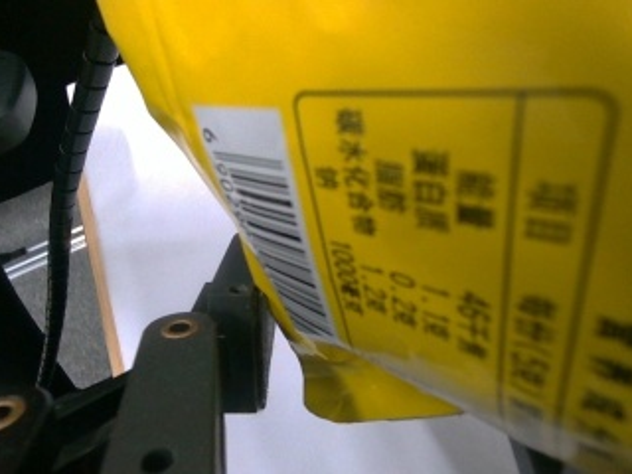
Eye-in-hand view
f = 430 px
Of the point at <162, 394> and the point at <172, 255>, which sits deeper in the scene? point at <172, 255>
Of the point at <164, 166> and the point at <178, 397>, which sits deeper in the scene? point at <164, 166>
Of the point at <109, 283> and the point at <232, 423>, which sits deeper in the scene? point at <109, 283>
Where along the depth axis is the point at <271, 447>, counting from the camera? Report lengths in cm. 15.0
How far apart are the point at <232, 423> and the point at <164, 166> in real space, point to point? Report lengths in cm. 15.5
Between the point at <162, 394> and the point at <109, 283>, how far is it? Report lengths in cm. 16.1
